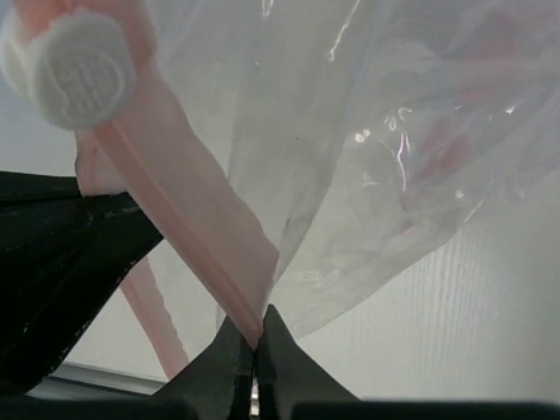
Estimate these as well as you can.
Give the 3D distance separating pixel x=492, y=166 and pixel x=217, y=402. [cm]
29.9cm.
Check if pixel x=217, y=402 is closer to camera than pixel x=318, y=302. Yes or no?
Yes.
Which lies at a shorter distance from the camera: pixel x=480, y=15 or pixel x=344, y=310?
Pixel x=480, y=15.
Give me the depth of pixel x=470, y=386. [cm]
36.5cm.
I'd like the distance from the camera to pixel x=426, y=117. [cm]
33.4cm.
